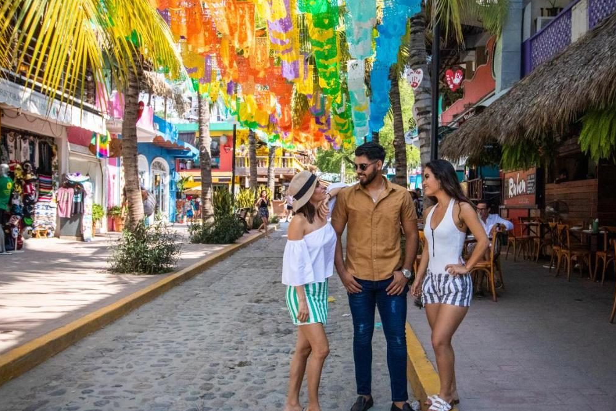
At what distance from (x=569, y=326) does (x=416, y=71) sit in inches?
199

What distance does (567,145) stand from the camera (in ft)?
41.2

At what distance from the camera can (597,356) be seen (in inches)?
203

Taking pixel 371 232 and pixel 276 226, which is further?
pixel 276 226

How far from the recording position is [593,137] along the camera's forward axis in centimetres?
553

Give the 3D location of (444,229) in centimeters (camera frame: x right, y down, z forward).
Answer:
(93, 16, 381)

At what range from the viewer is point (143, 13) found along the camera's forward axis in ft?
15.1

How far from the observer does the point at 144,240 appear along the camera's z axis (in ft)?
34.6

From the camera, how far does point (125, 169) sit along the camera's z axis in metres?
11.7

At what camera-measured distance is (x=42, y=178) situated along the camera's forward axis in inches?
647

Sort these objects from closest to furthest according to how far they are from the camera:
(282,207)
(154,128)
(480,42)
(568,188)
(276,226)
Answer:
(568,188) → (480,42) → (154,128) → (276,226) → (282,207)

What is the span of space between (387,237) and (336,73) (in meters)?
8.82

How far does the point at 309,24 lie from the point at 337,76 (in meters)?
2.67

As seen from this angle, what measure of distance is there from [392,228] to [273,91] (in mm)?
9914

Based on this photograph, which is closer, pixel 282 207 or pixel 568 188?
pixel 568 188

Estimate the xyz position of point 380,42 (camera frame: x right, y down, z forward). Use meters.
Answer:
(1.23, -2.74, 9.50)

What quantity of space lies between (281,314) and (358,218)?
163 inches

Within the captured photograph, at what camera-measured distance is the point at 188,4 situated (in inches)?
371

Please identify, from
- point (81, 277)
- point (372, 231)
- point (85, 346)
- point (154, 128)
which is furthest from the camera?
point (154, 128)

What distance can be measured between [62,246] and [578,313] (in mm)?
13209

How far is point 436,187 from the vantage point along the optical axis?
12.7 ft

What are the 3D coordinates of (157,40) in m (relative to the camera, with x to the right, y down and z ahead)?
(-1.33, -1.46, 5.02)

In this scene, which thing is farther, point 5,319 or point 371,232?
point 5,319
